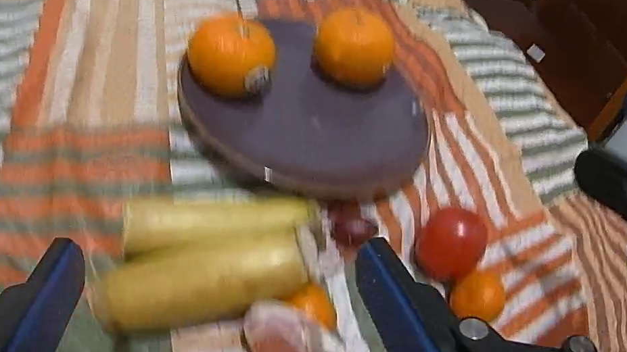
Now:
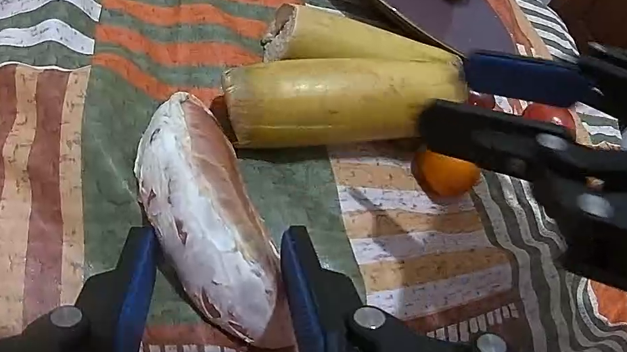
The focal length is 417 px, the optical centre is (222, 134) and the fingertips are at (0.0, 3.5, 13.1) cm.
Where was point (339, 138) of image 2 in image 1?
[180, 320]
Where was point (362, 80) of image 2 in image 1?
[192, 278]
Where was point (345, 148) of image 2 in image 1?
[189, 322]
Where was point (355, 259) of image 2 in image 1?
out of view
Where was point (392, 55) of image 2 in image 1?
[225, 235]
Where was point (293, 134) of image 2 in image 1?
[141, 324]
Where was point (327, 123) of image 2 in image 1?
[167, 314]
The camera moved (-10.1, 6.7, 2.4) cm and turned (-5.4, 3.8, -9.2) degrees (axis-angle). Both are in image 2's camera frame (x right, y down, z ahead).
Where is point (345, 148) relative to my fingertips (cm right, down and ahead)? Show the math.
Same point in image 1: (189, 322)
Lens distortion: significant, but it mostly cancels in the depth
Corrected for the turn = (189, 322) rotated by (5.4, -3.8, 9.2) degrees = (137, 269)
Shift in x = 137 − 345 = -208 px
Pixels from centre = 137 − 222 = -85 px
Depth = (focal length × move right − pixels from centre × move ahead) ÷ shift = (417 × (-10.1) − (-85) × 2.4) ÷ (-208) = (-4211.7 − (-204)) ÷ (-208) = -4007.7 ÷ (-208) = 19.3 cm
Right of the camera ≈ 5.9 cm
Down from the camera ≈ 0.7 cm
Offset = (right, down, depth) − fingertips = (5.9, 0.7, 19.3) − (0.0, 3.5, 13.1) = (5.9, -2.8, 6.2) cm
If I closed now, would that point be between the fingertips? no
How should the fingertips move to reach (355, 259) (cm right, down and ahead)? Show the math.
Same point in image 1: out of view, so can't triangulate
Depth ≈ 14.9 cm
Right of the camera ≈ 5.1 cm
Down from the camera ≈ 4.8 cm
Offset = (right, down, depth) − fingertips = (5.1, 4.8, 14.9) − (0.0, 3.5, 13.1) = (5.1, 1.3, 1.8) cm
If I closed now, would that point be between the fingertips? no
